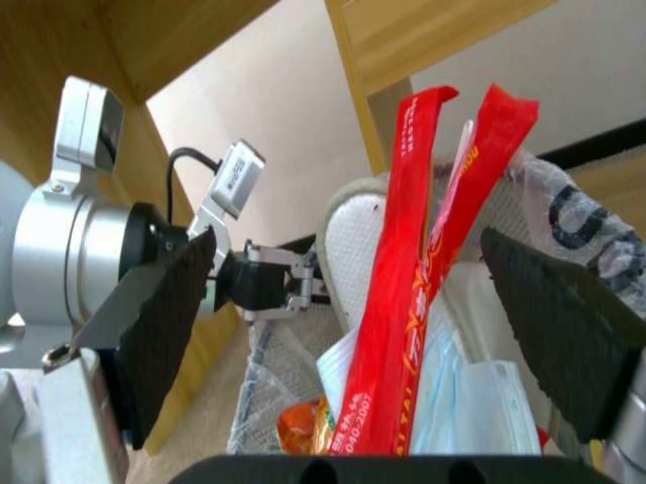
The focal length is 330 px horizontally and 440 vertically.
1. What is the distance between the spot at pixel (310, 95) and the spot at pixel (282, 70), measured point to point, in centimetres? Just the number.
10.2
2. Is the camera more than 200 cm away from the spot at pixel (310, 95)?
no
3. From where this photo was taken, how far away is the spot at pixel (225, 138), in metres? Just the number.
1.124
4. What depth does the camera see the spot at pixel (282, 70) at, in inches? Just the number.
39.1
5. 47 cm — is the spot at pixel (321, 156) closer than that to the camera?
no
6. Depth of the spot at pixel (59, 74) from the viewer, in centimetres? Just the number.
69.6
